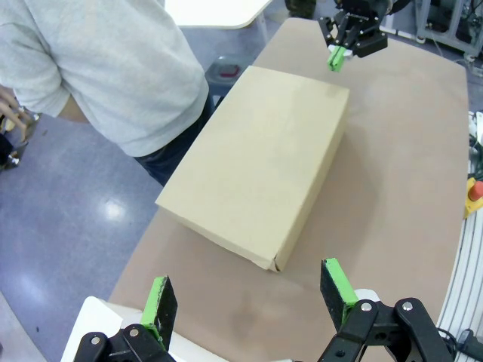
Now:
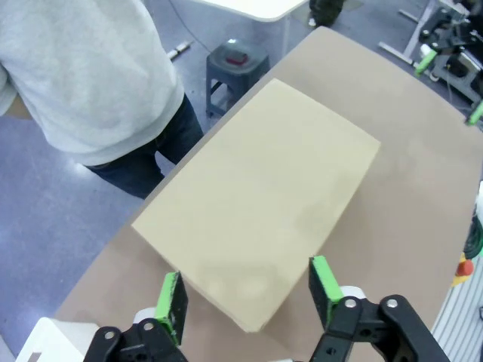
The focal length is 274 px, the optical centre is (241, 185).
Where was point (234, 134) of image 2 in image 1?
[226, 113]
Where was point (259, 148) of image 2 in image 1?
[248, 117]
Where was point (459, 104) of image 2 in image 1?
[450, 57]
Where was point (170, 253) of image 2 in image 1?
[191, 213]
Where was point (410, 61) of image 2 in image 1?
[393, 31]
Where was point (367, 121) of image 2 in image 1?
[346, 82]
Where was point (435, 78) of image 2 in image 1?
[422, 40]
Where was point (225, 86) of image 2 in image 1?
hidden
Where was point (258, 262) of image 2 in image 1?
[264, 202]
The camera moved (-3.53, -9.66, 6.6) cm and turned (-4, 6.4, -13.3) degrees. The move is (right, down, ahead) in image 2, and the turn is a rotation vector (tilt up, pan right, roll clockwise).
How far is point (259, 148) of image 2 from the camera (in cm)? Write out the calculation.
In image 1: (248, 117)
Lens distortion: small
With the camera's turn undone = (248, 117) rotated by (4, -6.4, 13.3) degrees = (235, 96)
Disparity in y = 96 - 148 = -52 px
Pixels from centre = 96 - 185 = -89 px
Depth = (focal length * move down - pixels from centre * move ahead) / disparity = (274 * (-9.66) - (-89) * 6.6) / (-52) = (-2646.84 - (-587.4)) / (-52) = -2059.44 / (-52) = 39.6 cm
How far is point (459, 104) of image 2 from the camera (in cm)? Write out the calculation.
In image 1: (450, 57)
Lens distortion: too large to triangulate
Estimated depth: about 168.1 cm
